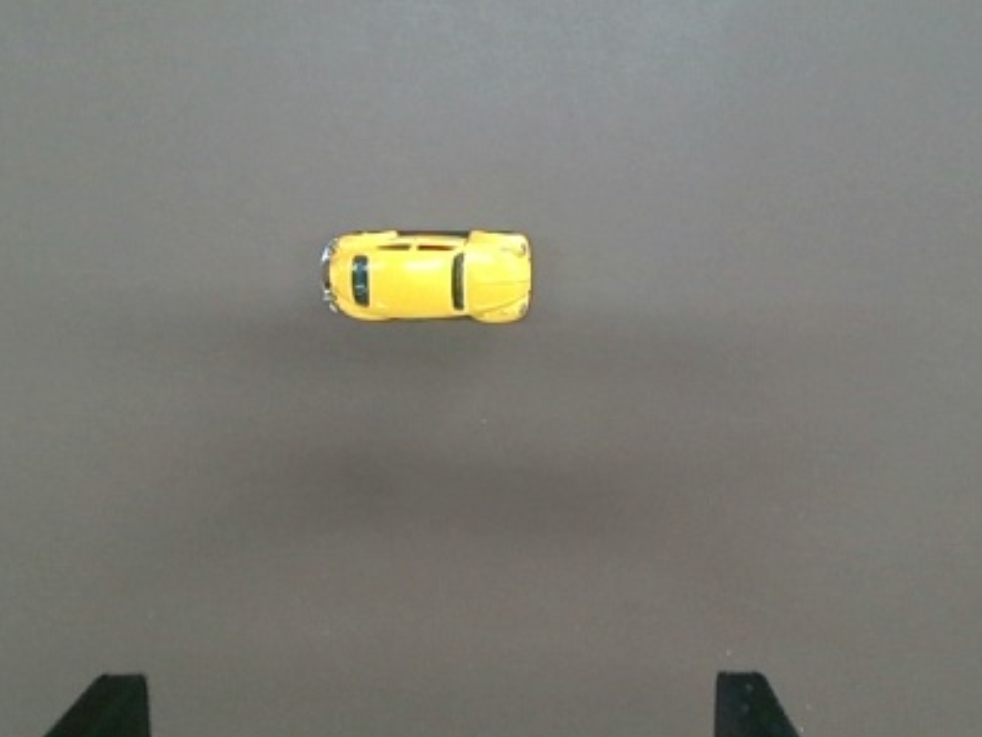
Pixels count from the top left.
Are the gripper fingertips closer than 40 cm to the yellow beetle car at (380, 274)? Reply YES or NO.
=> YES
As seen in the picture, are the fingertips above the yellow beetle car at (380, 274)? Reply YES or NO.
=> NO
